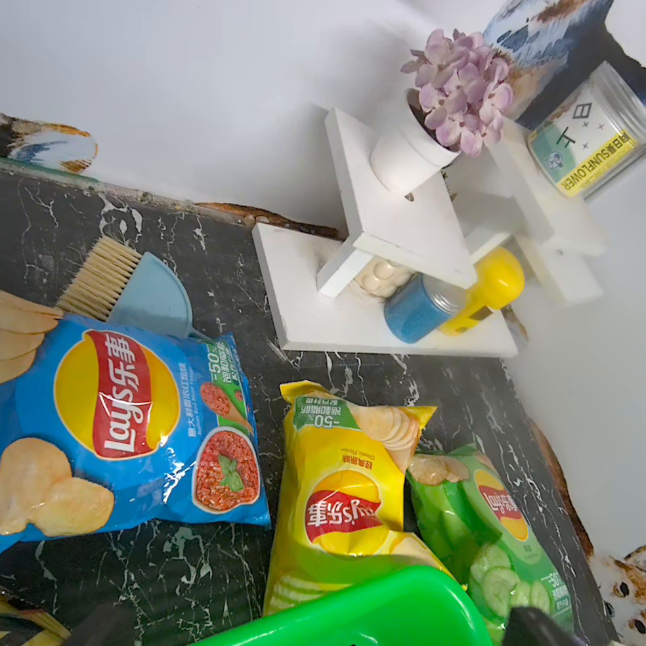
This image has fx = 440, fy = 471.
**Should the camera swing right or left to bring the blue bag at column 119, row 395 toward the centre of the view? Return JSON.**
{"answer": "left"}

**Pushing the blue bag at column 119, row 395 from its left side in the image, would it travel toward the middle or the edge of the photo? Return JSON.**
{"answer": "the middle"}

